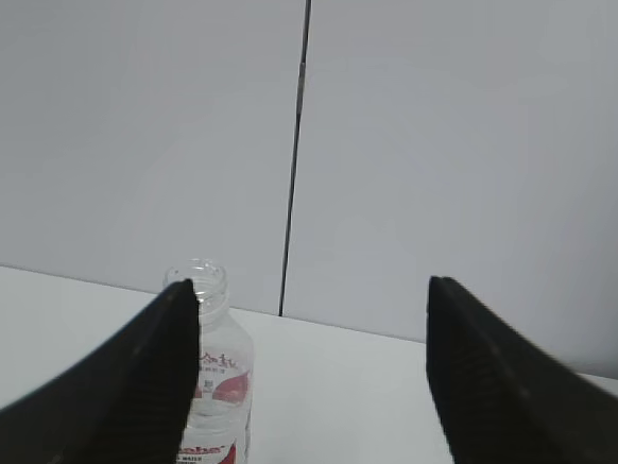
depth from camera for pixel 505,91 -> 16.7 inches
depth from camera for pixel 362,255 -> 20.5 inches
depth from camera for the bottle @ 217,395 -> 10.5 inches
